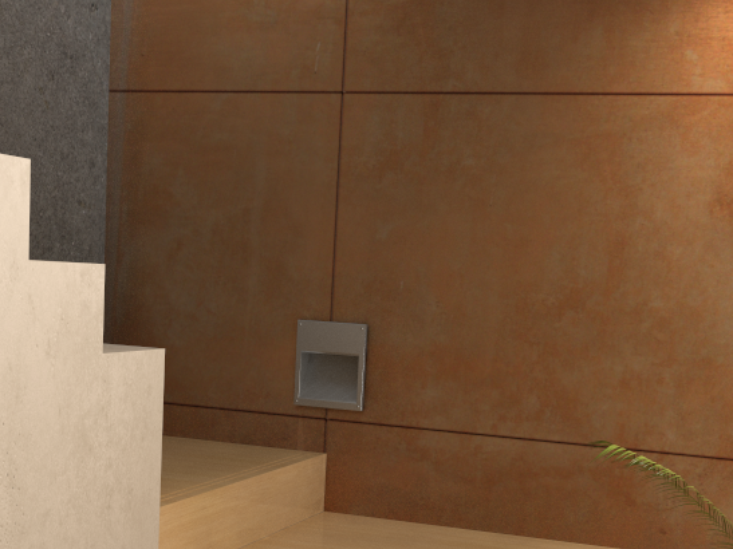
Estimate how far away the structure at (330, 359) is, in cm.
362.4
